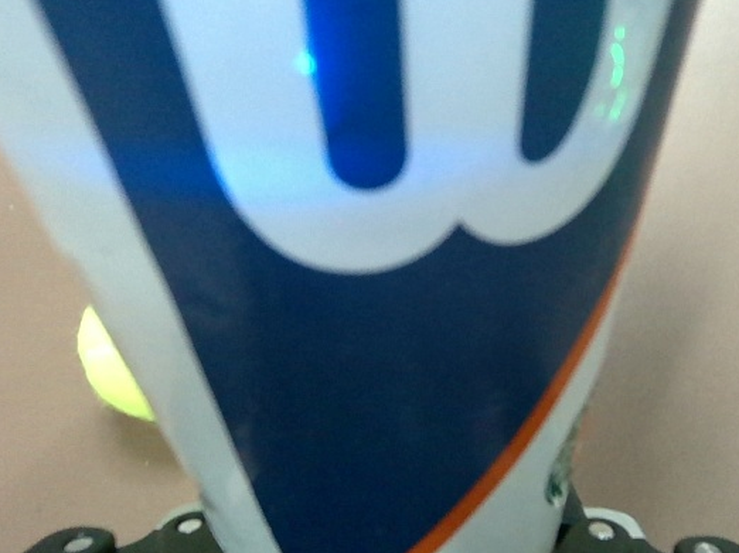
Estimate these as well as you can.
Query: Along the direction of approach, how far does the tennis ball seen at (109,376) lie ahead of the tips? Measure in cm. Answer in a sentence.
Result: In the pointing direction, the distance still to close between the jaws and the tennis ball seen at (109,376) is 4.7 centimeters.
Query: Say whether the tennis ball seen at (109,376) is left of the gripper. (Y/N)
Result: Y
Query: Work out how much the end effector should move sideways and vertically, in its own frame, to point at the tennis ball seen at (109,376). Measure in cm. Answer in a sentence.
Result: To line the gripper up with the tennis ball seen at (109,376) in its own frame, it should move 11.9 centimeters to the left and 2.4 centimeters up.
